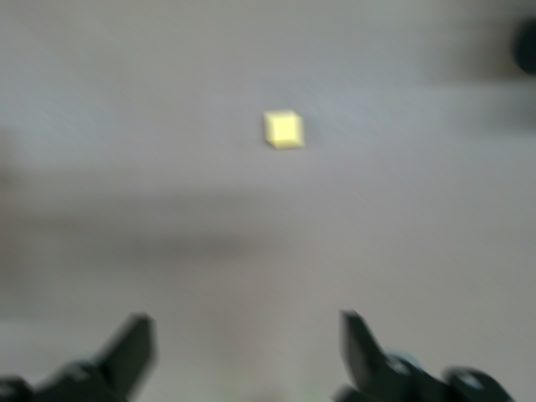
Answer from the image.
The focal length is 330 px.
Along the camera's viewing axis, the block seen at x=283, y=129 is 0.543 m out.
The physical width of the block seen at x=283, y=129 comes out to 0.053 m.
